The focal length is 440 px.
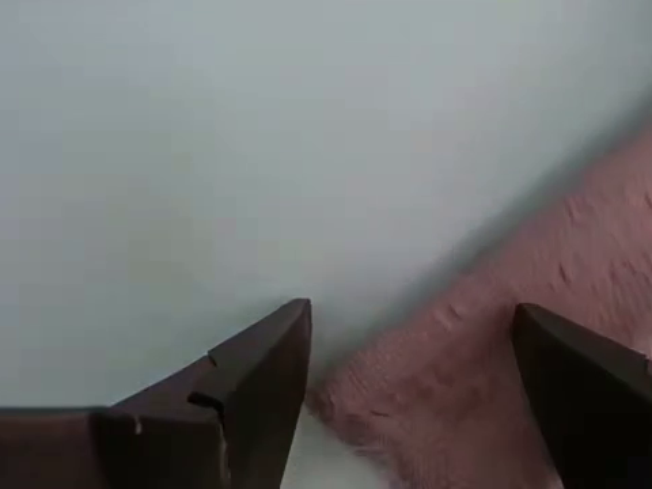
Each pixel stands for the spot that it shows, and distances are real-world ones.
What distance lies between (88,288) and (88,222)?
0.015m

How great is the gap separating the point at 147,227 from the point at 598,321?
0.115 meters

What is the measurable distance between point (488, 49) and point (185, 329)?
114 mm

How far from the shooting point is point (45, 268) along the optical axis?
0.106 meters

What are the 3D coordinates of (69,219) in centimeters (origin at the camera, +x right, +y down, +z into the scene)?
(-5.8, -0.6, 10.7)

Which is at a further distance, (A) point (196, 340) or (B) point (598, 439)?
(A) point (196, 340)

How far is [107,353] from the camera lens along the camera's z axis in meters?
0.109

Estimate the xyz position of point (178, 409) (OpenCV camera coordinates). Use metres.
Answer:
(-0.019, 0.021, 0.059)

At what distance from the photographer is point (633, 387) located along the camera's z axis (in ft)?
0.199

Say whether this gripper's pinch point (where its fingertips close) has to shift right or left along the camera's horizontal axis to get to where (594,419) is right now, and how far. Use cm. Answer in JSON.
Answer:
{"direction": "right", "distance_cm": 2.4}

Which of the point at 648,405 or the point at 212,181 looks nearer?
the point at 648,405

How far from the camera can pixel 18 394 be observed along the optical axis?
105 millimetres

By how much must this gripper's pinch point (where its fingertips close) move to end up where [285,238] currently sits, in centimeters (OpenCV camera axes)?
(-3.1, -2.1, 0.8)

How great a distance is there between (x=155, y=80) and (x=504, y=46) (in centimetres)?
9.7

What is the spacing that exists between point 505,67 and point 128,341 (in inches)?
5.02

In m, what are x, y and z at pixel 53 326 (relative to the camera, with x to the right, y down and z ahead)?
(-0.062, 0.019, 0.106)

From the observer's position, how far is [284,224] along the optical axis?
4.53 inches

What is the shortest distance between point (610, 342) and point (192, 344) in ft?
0.304

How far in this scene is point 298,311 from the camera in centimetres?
9.7

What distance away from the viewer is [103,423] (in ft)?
0.125

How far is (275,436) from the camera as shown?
0.081 m

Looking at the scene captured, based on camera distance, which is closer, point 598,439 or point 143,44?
point 598,439

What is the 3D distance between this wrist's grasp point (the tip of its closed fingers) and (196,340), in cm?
5.4

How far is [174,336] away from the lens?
112 mm
